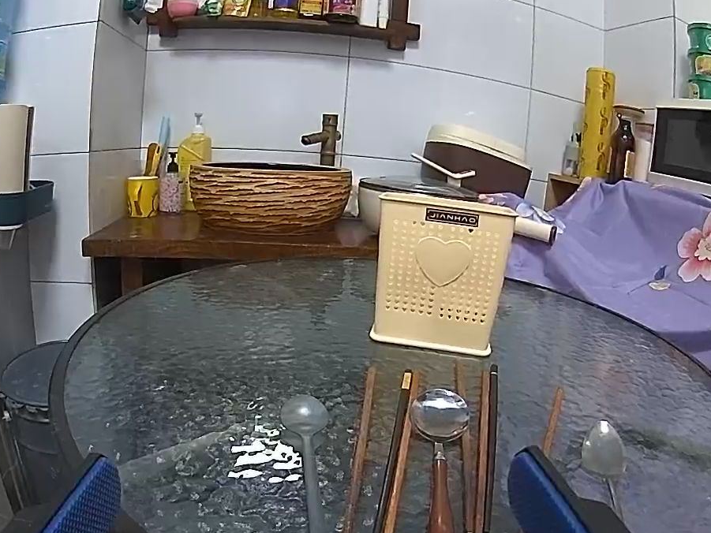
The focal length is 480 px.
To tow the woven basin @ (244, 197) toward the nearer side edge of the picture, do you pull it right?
No.
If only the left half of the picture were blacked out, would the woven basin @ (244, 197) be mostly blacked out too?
Yes.
